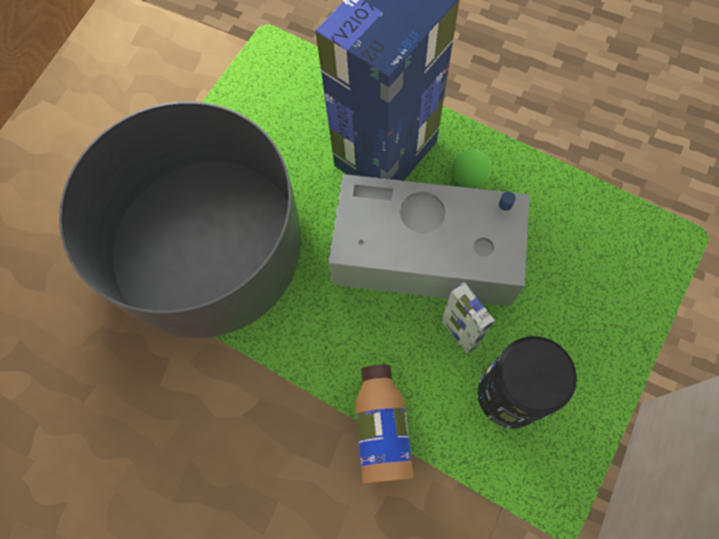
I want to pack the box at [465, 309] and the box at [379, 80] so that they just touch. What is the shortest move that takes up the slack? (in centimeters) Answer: 14.6
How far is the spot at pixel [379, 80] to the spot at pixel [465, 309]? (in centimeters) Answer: 21.1
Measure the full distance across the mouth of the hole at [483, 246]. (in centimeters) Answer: 2.0
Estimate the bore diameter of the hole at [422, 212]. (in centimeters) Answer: 4.5
